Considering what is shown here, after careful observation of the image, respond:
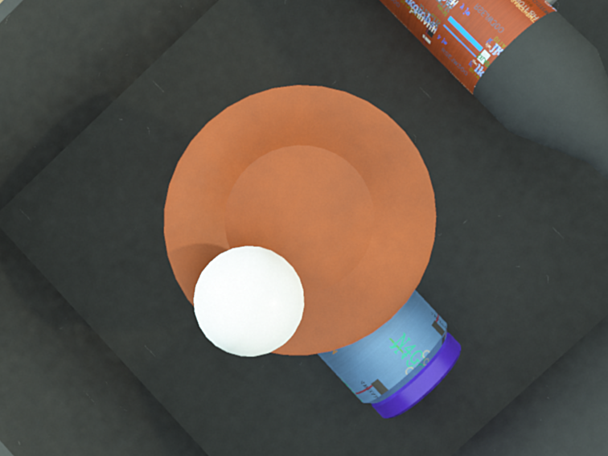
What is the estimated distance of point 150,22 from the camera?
0.538 meters

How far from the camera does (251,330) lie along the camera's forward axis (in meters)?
0.439

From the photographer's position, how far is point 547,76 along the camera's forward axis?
0.480m

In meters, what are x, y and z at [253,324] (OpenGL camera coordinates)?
(-0.029, -0.055, -0.438)

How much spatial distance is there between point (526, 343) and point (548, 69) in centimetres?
22.2

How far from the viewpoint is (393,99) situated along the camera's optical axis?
59.7 centimetres

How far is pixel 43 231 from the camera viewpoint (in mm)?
615

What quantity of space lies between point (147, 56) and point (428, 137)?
0.739ft

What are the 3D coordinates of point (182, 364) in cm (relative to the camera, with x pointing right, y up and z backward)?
(-9.6, -10.9, -60.9)

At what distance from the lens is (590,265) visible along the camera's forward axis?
0.590m

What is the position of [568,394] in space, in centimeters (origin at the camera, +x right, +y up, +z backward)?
(18.0, -11.3, -52.3)

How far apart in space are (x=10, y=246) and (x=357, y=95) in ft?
0.978

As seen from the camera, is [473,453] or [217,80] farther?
[217,80]

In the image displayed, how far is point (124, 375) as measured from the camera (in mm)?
594

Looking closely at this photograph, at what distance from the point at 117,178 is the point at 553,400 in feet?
1.206

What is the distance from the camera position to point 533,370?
23.39 inches

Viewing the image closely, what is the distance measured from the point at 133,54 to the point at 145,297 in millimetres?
190

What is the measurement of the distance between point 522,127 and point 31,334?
356 mm

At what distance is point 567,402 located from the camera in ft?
1.686
